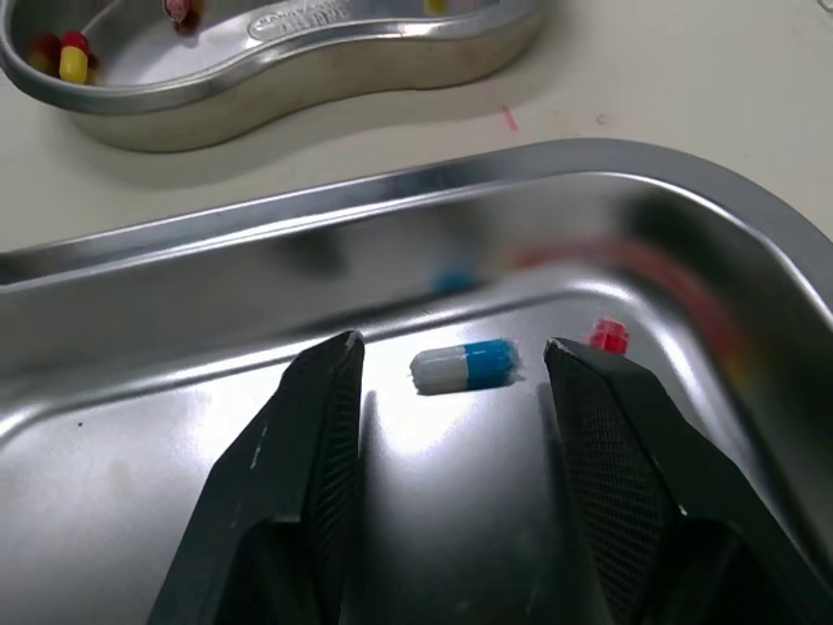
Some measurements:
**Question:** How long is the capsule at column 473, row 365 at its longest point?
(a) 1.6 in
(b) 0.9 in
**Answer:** (b) 0.9 in

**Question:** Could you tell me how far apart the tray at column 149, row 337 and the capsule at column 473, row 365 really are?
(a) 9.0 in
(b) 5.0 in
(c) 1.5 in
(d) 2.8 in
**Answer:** (d) 2.8 in

